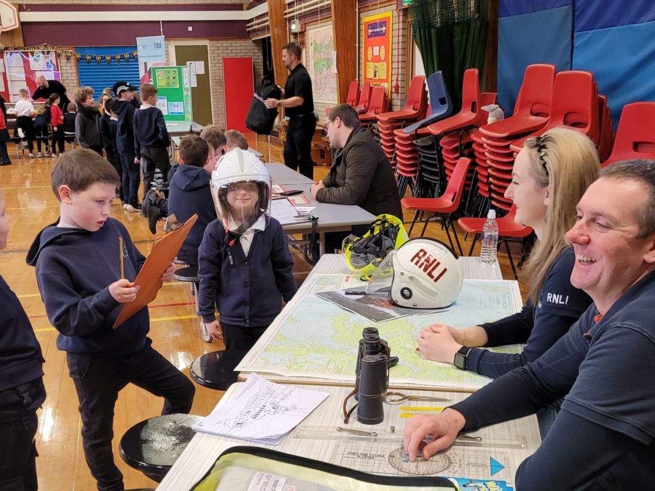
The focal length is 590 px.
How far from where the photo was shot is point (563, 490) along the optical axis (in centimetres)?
107

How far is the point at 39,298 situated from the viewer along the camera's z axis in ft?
15.7

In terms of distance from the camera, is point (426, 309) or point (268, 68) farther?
point (268, 68)

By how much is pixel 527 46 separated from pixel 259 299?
4.26m

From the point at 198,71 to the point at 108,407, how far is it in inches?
571

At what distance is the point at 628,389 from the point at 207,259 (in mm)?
1952

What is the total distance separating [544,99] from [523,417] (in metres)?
4.35

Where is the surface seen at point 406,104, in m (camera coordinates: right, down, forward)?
(1.05, -1.88, 7.95)

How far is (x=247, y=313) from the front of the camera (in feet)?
8.63

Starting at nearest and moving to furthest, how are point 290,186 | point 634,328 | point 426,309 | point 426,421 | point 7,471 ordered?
point 634,328, point 426,421, point 7,471, point 426,309, point 290,186

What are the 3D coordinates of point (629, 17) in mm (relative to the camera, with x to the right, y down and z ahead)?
(2257, -1705, 4481)

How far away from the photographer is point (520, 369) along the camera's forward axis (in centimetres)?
156

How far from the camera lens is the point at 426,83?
24.1ft

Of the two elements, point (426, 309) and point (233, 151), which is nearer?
point (426, 309)

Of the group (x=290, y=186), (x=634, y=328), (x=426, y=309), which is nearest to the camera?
(x=634, y=328)

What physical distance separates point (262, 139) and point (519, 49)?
9.94 meters

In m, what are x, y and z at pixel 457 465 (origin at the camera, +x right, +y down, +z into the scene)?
(0.29, 0.49, 1.33)

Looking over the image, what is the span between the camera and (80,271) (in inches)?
80.5

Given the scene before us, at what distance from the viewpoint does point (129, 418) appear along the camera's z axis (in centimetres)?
305

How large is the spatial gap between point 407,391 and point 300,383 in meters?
0.31

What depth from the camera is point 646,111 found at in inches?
163

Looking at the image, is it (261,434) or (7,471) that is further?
(7,471)

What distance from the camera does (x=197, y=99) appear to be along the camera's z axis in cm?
1621
